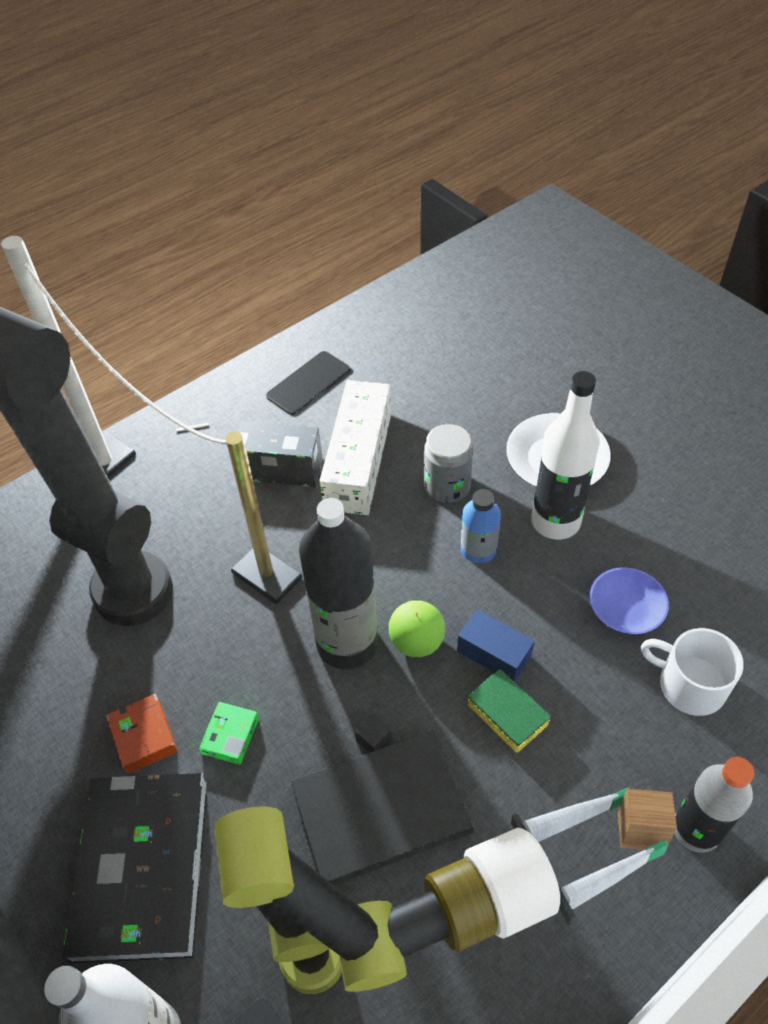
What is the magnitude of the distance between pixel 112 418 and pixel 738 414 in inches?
61.91

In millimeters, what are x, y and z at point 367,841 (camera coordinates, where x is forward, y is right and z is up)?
(1114, -20, -397)

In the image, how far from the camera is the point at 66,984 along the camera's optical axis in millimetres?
776

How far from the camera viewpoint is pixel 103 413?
2431mm

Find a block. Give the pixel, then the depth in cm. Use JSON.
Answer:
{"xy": [646, 818], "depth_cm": 88.7}

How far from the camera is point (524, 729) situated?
118.9 cm

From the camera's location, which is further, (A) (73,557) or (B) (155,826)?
(A) (73,557)

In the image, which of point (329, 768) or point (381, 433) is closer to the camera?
point (329, 768)

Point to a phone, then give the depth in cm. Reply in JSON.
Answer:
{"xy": [307, 382], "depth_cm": 160.3}

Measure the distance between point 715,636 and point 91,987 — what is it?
2.758ft

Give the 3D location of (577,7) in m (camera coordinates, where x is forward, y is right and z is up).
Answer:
(3.689, 0.772, 2.012)

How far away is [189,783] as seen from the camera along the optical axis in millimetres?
1156

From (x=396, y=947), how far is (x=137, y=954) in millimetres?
392

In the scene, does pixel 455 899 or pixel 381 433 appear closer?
pixel 455 899

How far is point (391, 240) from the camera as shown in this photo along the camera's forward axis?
9.290ft

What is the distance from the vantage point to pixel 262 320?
2.631m

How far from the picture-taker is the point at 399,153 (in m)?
3.112

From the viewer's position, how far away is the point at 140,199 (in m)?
2.999

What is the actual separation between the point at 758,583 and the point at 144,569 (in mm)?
882
